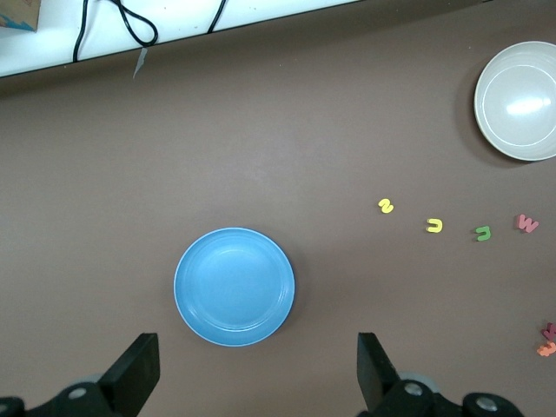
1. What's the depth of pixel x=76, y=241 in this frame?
Approx. 56.9 centimetres.
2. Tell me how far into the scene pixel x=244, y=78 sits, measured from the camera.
Approx. 56.9 centimetres.
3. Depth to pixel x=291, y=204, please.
Approx. 57.5 centimetres.
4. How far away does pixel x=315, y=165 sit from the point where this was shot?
Approx. 57.5 centimetres.
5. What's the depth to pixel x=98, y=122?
Approx. 56.6 centimetres.
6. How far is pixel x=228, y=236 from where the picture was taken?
Approx. 56.2 centimetres.
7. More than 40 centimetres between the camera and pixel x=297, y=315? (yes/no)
Yes.
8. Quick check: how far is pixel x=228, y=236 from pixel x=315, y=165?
Approx. 19.0 centimetres.
